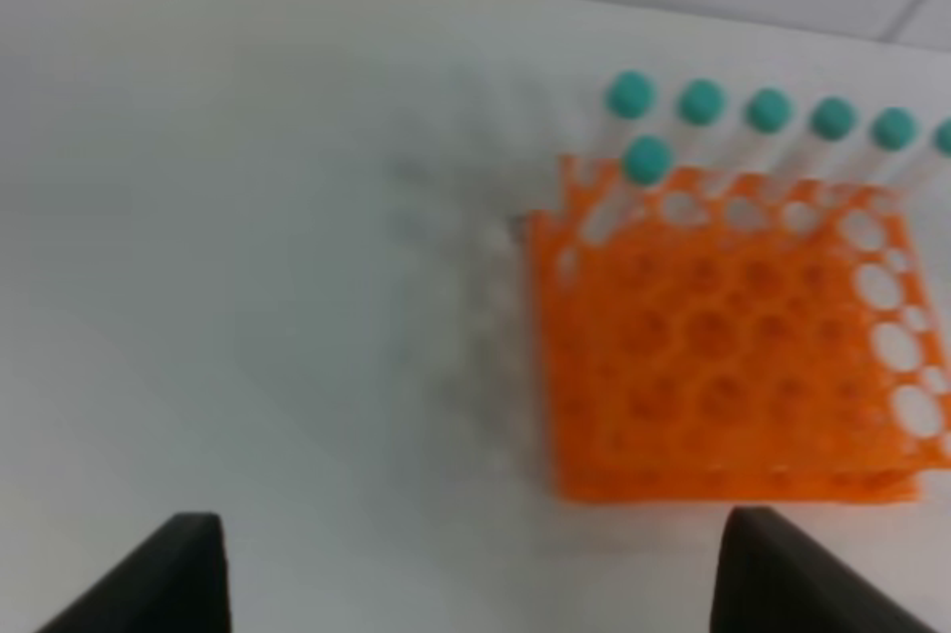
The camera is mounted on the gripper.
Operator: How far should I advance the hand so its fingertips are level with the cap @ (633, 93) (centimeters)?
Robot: 35.6
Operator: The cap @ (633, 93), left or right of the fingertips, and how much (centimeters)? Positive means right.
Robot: +8.4
